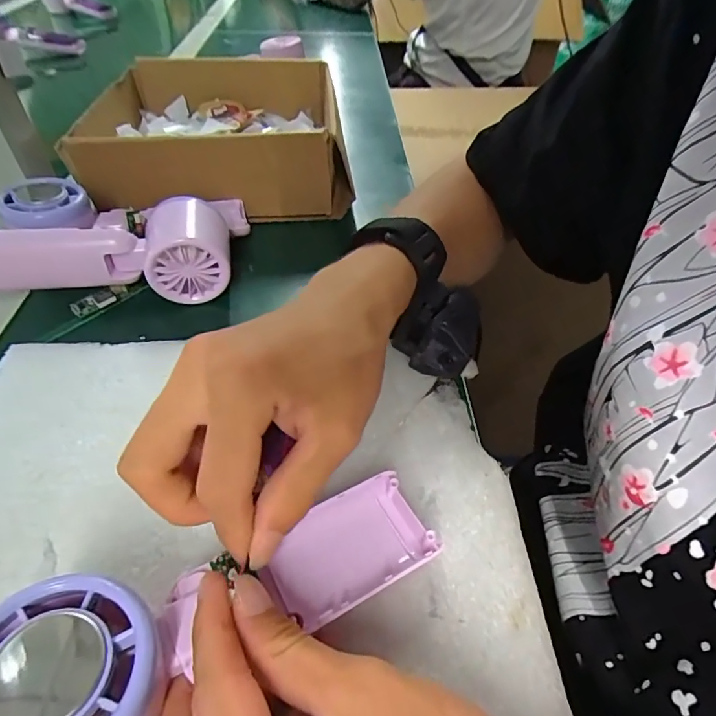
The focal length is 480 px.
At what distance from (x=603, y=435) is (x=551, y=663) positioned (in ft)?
0.34

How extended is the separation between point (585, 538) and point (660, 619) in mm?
78

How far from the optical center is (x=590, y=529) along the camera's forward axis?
0.939ft

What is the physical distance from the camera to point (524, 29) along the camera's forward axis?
1092mm

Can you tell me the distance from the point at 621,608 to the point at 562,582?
5.0 centimetres

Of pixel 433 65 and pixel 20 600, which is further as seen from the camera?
pixel 433 65

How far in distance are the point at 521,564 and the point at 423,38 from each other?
4.063 ft

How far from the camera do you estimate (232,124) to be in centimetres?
46.4

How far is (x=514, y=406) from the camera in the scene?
0.89 meters

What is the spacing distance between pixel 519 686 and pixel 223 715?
4.46 inches

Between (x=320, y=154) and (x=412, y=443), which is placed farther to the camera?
(x=320, y=154)

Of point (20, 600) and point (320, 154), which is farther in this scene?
point (320, 154)

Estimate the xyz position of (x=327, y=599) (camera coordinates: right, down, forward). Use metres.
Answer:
(-0.012, 0.097, 0.192)

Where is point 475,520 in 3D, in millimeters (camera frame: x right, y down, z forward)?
(54, 75, 220)

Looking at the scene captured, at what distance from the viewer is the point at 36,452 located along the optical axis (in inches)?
9.58

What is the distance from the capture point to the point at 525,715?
17.3cm

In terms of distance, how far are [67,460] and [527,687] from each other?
23.1 cm

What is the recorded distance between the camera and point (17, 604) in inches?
5.72

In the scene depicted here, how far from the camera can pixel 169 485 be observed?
0.17 meters

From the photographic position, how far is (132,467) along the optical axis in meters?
0.16

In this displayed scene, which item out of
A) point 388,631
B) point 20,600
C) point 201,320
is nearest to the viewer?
point 20,600

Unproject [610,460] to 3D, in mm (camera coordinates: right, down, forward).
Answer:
(119, 48, 224)

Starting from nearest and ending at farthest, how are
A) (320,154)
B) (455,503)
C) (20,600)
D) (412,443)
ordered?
(20,600)
(455,503)
(412,443)
(320,154)
